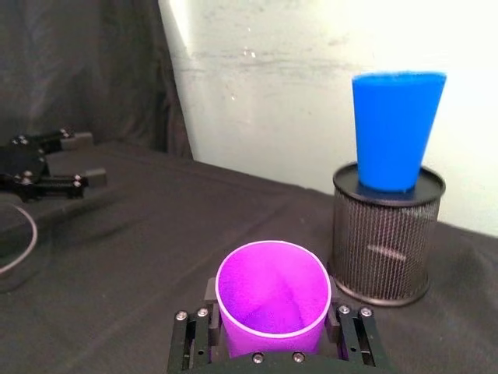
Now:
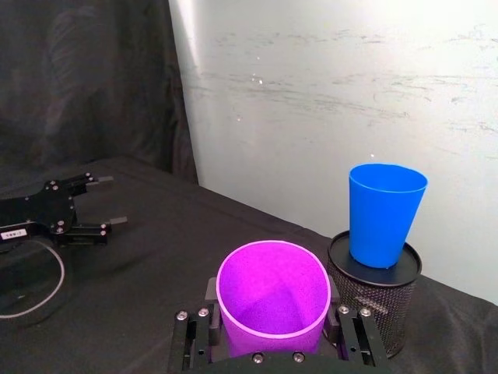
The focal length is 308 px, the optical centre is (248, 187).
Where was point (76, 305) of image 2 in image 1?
[53, 271]
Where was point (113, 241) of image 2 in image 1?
[97, 210]
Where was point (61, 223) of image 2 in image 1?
[28, 174]
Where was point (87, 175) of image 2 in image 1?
[62, 132]
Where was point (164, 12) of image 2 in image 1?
out of view
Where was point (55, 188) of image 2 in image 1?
[25, 142]
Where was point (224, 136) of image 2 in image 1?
[219, 118]
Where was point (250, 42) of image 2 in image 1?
[239, 13]
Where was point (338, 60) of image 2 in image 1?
[333, 19]
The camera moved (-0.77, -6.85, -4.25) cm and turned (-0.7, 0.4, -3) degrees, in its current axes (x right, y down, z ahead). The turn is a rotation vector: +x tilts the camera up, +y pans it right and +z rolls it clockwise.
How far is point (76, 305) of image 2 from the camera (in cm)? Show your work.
Match in image 1: (53, 271)
Lens distortion: small
Without the rotation = (53, 271) rotated by (0.7, -0.4, 3) degrees = (47, 257)
Shift in y = 257 - 305 = -48 px
Pixels from centre = 257 - 187 = 70 px
Depth = (focal length * move down - pixels from centre * move ahead) / shift = (308 * (-6.85) - 70 * (-4.25)) / (-48) = (-2109.8 - (-297.5)) / (-48) = -1812.3 / (-48) = 37.8 cm
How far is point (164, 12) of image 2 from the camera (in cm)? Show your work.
Match in image 1: out of view, so can't triangulate
Estimated depth ~ 86.6 cm
